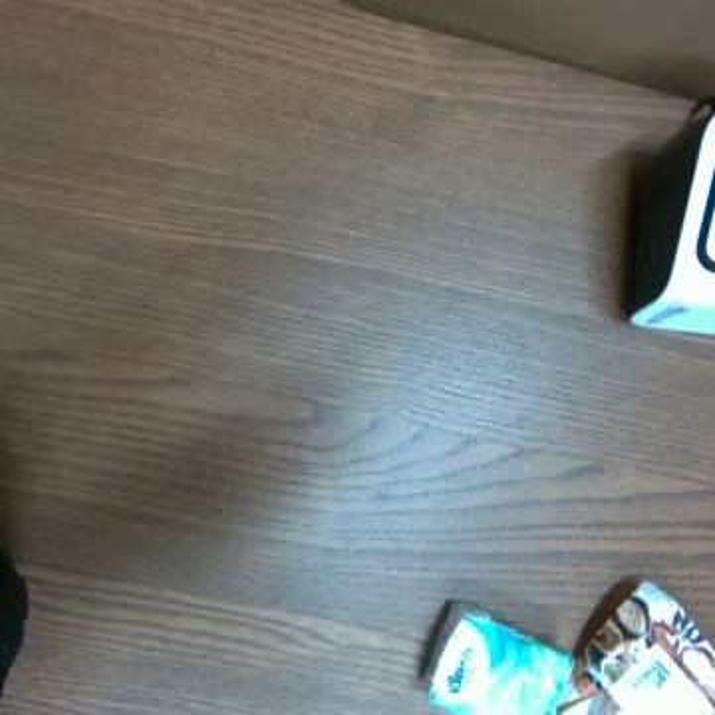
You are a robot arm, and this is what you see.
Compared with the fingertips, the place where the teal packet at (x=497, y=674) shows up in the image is lower.
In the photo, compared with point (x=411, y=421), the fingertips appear lower.
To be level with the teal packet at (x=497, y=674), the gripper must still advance 17.6 centimetres.
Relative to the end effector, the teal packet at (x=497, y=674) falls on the right.
